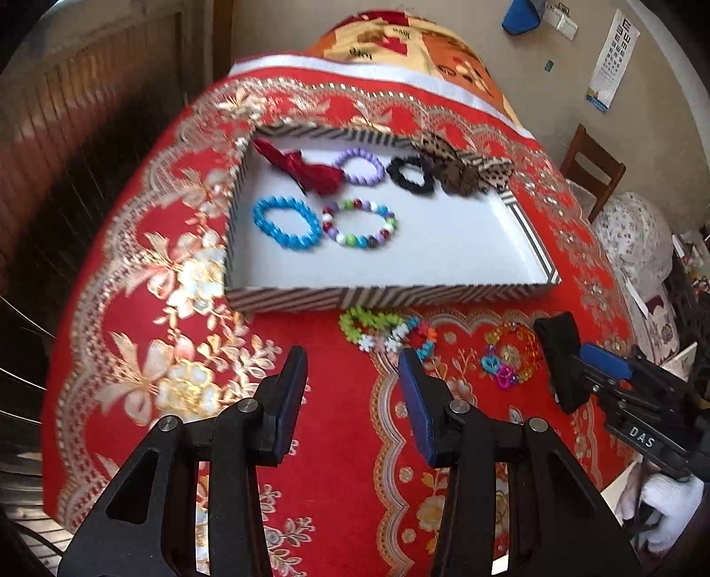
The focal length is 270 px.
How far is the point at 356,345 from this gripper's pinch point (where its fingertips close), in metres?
0.072

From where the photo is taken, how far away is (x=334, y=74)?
1.283 feet

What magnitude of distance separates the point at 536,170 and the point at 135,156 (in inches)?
33.10

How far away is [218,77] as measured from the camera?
54.6 cm

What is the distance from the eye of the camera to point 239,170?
22.1cm

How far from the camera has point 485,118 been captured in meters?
0.448

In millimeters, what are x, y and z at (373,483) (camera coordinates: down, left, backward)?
(132, -15, -154)

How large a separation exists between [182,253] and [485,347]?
0.285m

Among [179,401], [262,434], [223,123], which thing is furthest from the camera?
[223,123]

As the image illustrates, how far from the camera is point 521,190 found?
1.309ft

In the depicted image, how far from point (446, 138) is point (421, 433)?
489 millimetres

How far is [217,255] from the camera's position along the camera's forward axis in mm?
215

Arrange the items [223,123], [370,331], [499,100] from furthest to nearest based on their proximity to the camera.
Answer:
[499,100], [223,123], [370,331]

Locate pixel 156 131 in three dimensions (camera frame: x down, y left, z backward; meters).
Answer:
(-0.348, 0.424, -0.407)

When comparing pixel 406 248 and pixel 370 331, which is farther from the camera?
pixel 406 248

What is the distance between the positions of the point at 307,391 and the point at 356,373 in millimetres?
37

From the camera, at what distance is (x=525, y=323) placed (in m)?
0.248

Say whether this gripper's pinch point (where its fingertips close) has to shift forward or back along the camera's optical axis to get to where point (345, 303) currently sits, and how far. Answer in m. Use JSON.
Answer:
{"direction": "forward", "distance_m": 0.066}

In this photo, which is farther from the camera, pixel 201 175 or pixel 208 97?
pixel 208 97

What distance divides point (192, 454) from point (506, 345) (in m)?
0.259

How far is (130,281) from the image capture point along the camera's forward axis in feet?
0.603

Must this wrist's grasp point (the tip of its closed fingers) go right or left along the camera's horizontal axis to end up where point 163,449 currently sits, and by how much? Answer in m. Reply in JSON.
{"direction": "left", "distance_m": 0.052}

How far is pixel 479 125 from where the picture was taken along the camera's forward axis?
0.444 metres

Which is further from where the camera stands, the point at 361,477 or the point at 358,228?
the point at 358,228

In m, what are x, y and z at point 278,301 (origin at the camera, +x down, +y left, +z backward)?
(0.007, 0.049, -0.180)

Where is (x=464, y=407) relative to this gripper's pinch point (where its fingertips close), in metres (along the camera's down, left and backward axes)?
(0.002, -0.036, 0.055)

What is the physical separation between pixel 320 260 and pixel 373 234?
61 mm
